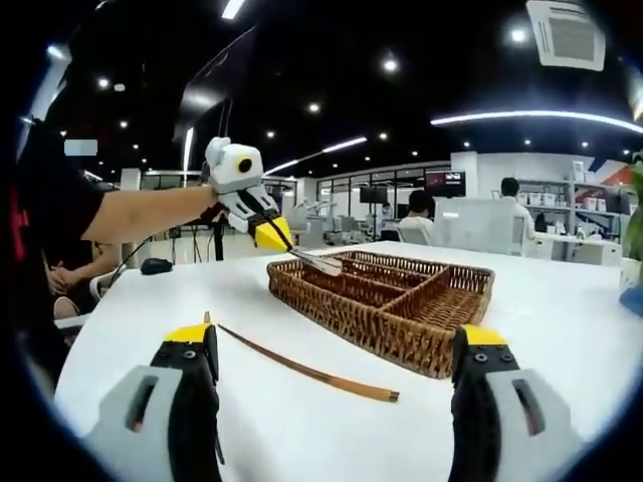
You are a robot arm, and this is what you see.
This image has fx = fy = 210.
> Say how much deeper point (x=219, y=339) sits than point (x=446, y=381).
2.5 inches
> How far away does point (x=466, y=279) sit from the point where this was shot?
13.1 inches
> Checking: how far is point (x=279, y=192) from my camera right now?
201.3 inches
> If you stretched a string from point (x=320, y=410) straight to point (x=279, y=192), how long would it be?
208.0 inches
